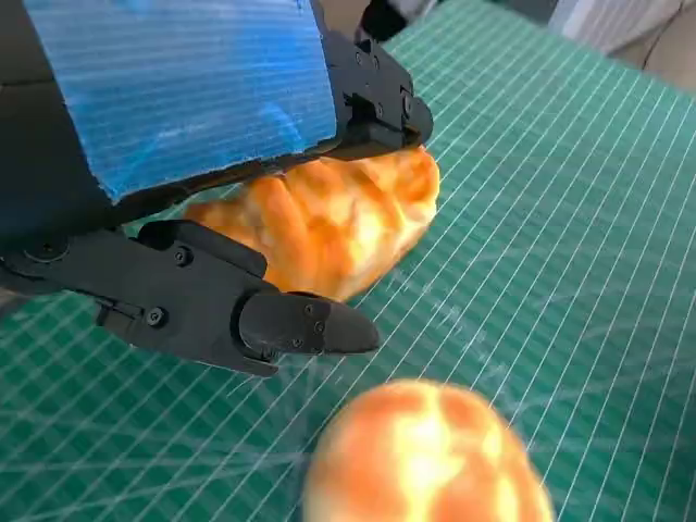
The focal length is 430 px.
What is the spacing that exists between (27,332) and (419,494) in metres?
0.161

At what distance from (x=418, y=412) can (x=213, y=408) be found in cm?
8.1

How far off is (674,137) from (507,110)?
117 millimetres

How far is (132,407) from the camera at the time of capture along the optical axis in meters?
0.159

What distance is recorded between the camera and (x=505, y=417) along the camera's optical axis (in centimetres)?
17.3

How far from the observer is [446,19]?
1.084ft

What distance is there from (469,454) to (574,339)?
0.106 m

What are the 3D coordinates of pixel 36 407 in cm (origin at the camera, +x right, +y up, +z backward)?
(-11.4, -5.3, -15.5)

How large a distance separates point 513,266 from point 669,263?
9.0 cm

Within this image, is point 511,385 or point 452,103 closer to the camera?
point 511,385

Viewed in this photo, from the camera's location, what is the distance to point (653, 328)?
203 millimetres

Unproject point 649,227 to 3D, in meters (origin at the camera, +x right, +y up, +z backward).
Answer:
(0.171, 0.020, -0.238)

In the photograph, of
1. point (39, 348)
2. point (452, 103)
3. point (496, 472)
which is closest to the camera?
point (496, 472)

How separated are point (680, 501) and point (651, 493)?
1.1cm

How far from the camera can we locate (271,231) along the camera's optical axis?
0.145m

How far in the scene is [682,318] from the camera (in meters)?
0.209

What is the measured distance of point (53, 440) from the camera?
0.150 metres

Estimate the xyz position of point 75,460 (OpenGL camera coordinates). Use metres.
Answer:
(-0.095, -0.069, -0.148)

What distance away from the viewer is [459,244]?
216 millimetres

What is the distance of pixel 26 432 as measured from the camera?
5.92 inches

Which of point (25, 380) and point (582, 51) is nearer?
point (25, 380)

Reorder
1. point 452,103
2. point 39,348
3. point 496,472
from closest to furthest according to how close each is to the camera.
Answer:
point 496,472
point 39,348
point 452,103

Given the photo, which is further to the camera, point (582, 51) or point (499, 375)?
point (582, 51)
